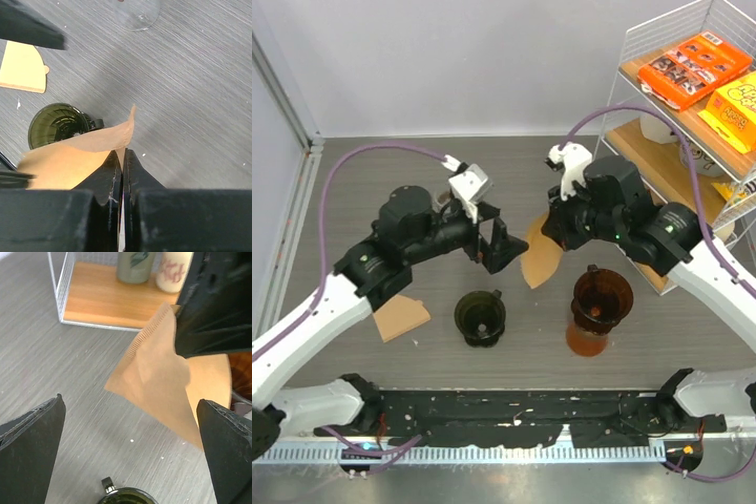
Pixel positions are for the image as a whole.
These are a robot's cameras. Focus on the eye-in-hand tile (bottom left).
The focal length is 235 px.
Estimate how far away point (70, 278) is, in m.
0.567
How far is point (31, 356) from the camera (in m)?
0.472
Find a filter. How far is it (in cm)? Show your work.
Position in the image: (153, 373)
Edge pixels: (132, 342), (229, 405)
Span in the image = sqrt((229 - 132)**2 + (405 - 342)**2) = 116 px
True span ~ 9.7 cm
Depth = focal length * true span / span in the image = 235 * 9.7 / 116 = 19.7 cm
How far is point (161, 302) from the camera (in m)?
0.576
